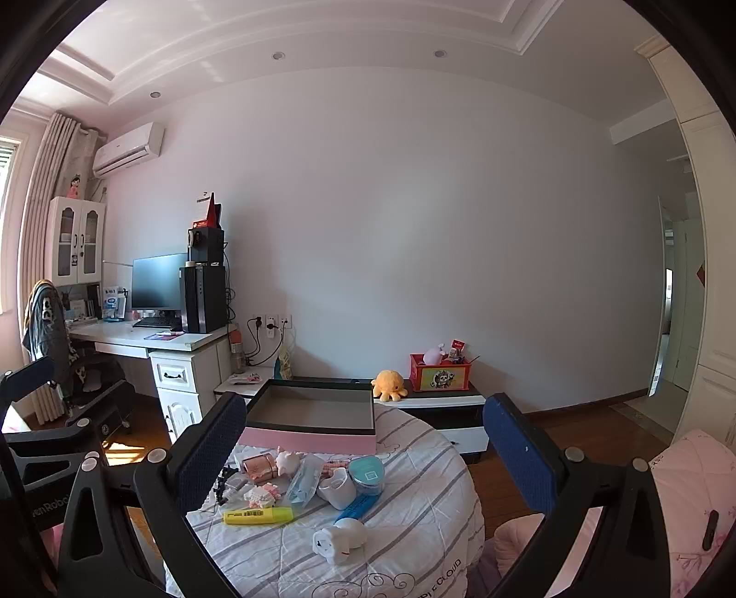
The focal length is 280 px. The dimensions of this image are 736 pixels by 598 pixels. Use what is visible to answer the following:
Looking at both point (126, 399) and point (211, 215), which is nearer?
point (126, 399)

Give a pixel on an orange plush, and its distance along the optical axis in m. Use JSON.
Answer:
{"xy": [389, 384], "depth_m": 1.446}

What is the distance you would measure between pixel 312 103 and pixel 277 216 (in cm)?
86.6

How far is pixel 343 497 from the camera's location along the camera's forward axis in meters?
0.356

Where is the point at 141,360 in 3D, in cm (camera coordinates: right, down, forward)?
(-182.8, 37.7, 179.9)

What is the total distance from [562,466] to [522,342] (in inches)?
77.18

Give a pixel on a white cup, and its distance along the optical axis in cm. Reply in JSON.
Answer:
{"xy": [337, 489], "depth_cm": 35.3}

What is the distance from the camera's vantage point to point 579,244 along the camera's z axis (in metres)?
1.627

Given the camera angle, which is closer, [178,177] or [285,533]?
[285,533]

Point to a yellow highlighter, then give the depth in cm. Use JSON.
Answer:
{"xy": [258, 515], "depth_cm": 30.7}

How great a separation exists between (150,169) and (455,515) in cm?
266.1

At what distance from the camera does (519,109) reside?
4.923 feet

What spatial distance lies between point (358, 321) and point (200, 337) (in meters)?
0.917

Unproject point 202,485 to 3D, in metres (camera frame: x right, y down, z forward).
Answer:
(-0.052, 0.055, 0.069)

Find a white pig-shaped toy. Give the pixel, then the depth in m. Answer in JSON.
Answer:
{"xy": [339, 541], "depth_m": 0.263}

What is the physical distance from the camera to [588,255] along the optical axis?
64.36 inches

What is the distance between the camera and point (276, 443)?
503mm

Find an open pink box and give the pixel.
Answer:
(313, 421)

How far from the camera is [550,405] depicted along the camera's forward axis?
1.787 m

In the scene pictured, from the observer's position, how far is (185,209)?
161.7cm

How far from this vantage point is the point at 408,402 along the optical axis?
4.635ft

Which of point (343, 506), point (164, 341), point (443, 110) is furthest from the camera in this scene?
point (443, 110)

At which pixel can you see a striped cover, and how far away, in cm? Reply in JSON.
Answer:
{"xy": [414, 520], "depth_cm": 32.6}
